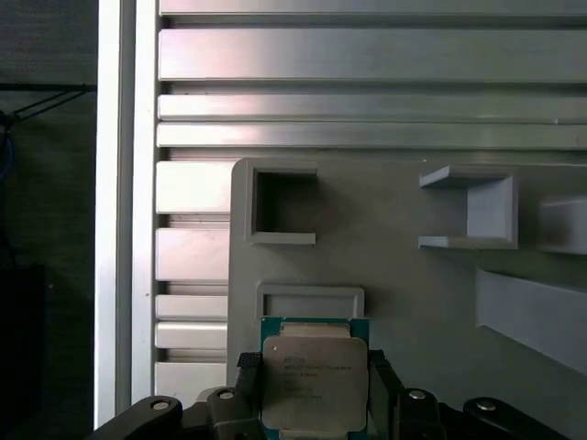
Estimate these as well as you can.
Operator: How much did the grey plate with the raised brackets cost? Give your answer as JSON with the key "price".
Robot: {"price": "can't tell from the photo"}
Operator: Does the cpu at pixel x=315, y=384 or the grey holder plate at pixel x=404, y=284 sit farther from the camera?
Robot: grey holder plate
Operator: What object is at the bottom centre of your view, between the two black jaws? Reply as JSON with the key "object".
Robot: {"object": "computer processor (CPU)"}
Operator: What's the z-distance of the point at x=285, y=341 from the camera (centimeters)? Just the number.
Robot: 14.7
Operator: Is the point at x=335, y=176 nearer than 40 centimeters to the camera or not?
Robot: yes
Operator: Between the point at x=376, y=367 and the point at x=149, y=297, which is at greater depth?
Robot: point at x=149, y=297
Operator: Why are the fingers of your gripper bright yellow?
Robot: They're black, not yellow.
